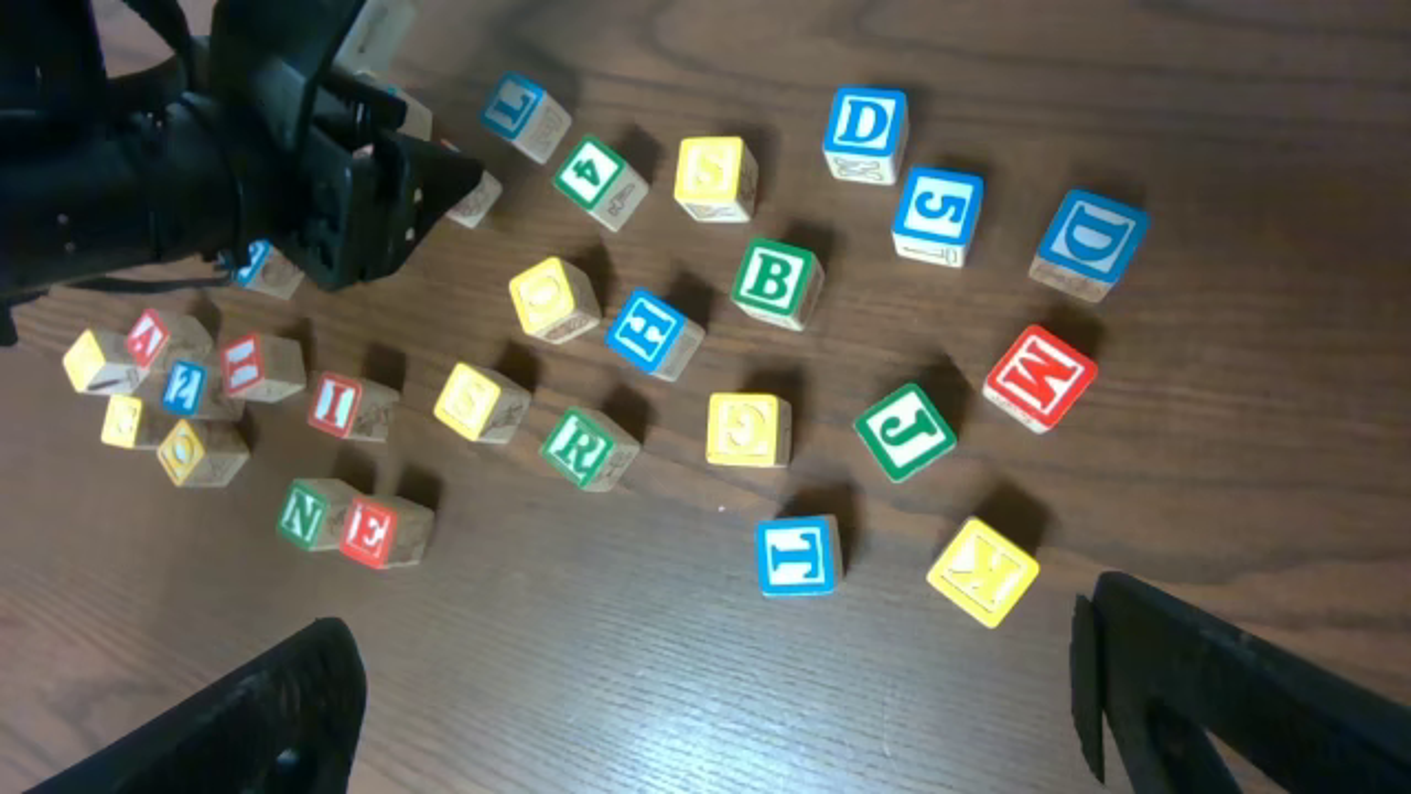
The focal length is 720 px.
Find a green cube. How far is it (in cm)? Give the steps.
Location: (909, 437)
Endpoints: (883, 399), (927, 465)
Apparent size = sqrt((927 - 883)^2 + (465 - 399)^2) = 79 px
Physical size ≈ 3.1 cm
Distance = focal length * physical size / apparent size = 720 * 3.1 / 79 = 28.3 cm
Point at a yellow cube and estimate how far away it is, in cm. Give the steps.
Location: (982, 574)
Endpoints: (959, 604), (1007, 540)
Apparent size = sqrt((1007 - 959)^2 + (604 - 540)^2) = 80 px
Physical size ≈ 3.0 cm
Distance = focal length * physical size / apparent size = 720 * 3.0 / 80 = 27.0 cm
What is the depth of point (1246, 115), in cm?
28.4
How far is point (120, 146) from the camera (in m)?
0.24
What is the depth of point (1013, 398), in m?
0.27
